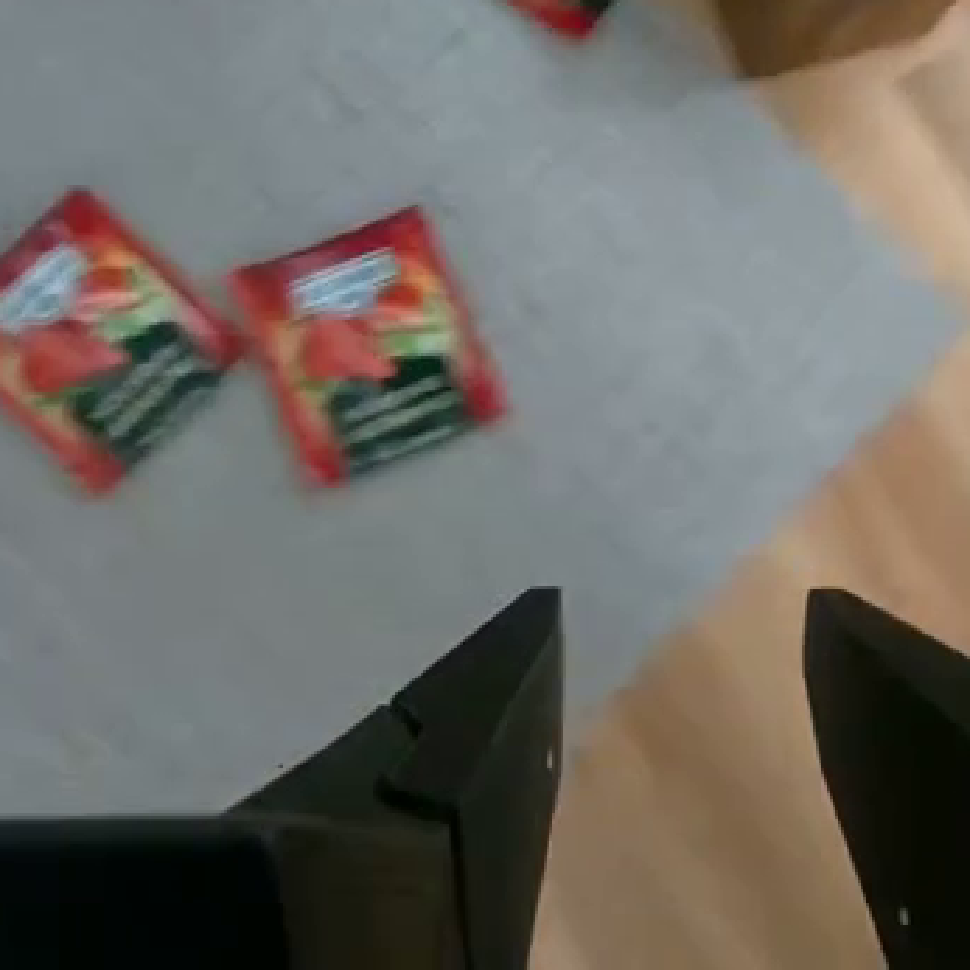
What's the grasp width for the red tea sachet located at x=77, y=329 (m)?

The red tea sachet located at x=77, y=329: about 0.076 m.

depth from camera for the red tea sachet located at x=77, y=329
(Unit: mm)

Maybe 279 mm.

